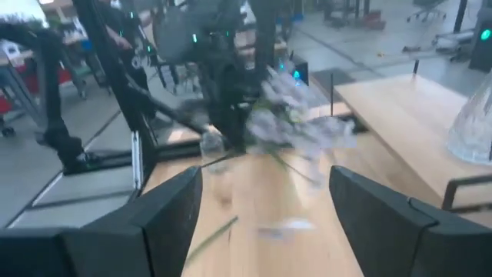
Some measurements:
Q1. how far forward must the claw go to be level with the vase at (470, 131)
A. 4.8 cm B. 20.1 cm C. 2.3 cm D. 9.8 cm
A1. B

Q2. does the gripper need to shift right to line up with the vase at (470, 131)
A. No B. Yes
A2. B

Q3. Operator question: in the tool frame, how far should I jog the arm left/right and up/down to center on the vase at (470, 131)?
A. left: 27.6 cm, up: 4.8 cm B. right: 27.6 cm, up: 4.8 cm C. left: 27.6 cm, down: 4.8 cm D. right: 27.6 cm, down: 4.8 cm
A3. D

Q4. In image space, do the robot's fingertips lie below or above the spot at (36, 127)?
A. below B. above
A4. A

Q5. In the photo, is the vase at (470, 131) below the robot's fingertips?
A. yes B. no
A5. B

